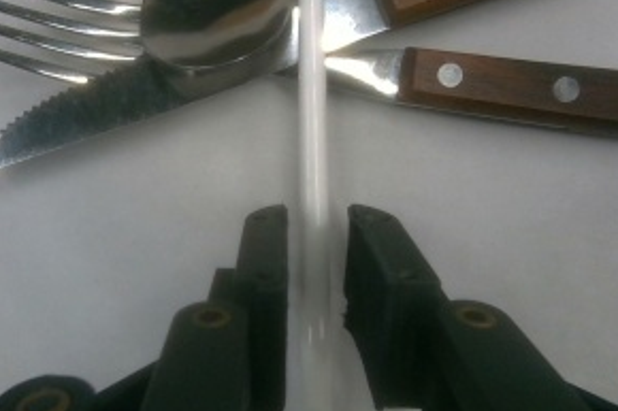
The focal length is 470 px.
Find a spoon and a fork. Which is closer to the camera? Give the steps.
Spoon: pixel (216, 24), depth ≈ 9.5 cm
Fork: pixel (118, 13), depth ≈ 11.8 cm
Depths: 9.5 < 11.8
Closer to the camera: spoon
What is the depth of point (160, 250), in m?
0.119
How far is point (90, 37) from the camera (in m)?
0.118
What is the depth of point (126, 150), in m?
0.120
